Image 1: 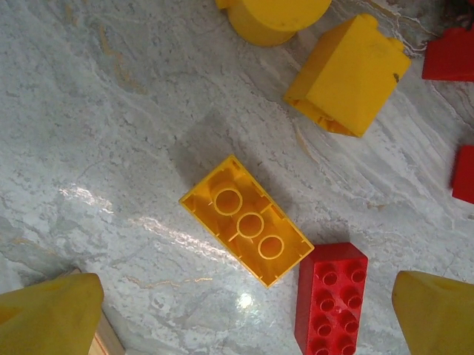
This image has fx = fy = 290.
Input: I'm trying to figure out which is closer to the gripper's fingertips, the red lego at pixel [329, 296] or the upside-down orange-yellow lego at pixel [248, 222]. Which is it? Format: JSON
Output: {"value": "upside-down orange-yellow lego"}
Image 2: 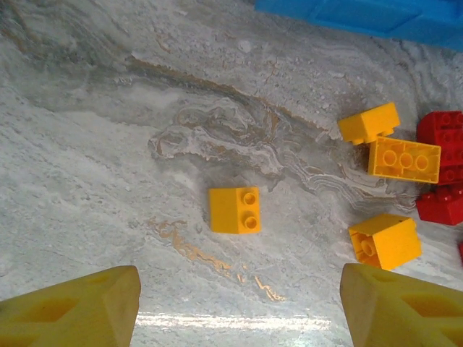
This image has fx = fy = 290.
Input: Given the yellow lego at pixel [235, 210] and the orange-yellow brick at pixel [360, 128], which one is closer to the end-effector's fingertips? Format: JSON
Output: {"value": "yellow lego"}
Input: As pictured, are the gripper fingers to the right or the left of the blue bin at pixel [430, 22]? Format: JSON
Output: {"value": "left"}
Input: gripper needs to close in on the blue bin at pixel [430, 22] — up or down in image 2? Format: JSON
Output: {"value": "up"}
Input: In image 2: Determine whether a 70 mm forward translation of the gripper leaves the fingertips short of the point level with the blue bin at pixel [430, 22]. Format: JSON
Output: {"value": true}
